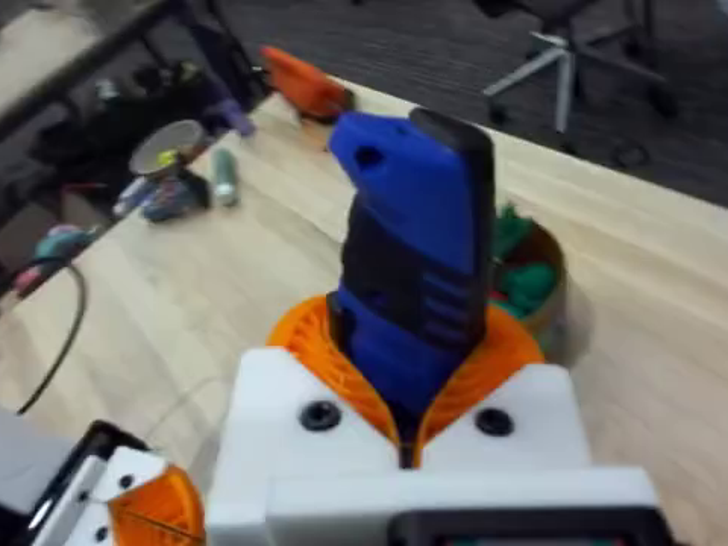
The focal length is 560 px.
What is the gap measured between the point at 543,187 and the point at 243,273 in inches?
16.77

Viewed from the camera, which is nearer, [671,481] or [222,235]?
[671,481]

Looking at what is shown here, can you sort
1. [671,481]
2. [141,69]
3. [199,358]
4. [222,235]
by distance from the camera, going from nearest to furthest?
[671,481], [199,358], [222,235], [141,69]

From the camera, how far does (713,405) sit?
0.467 metres

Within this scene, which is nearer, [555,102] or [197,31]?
[555,102]

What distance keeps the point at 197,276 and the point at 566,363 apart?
0.536m

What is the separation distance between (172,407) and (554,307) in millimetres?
472

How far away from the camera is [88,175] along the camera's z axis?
101.49 inches

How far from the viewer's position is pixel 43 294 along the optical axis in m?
0.942

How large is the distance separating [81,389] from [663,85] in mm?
1913

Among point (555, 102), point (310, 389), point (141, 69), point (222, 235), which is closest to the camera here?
point (310, 389)

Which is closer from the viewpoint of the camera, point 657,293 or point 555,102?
point 657,293

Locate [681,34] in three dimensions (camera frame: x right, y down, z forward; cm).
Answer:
(120.4, -90.7, 202.6)

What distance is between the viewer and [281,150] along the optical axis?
959 millimetres

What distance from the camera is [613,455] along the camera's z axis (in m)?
0.472

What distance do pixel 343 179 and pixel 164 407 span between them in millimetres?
404

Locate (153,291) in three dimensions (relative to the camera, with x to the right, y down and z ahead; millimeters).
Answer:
(-312, 28, 845)

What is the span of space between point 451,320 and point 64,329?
2.770 ft

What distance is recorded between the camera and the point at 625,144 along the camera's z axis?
1.809 m

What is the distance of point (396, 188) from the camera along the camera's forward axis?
0.169 m

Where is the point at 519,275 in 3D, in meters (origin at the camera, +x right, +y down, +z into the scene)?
(0.150, 0.002, 0.528)

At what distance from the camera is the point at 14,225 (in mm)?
1213

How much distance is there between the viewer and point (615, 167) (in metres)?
1.768
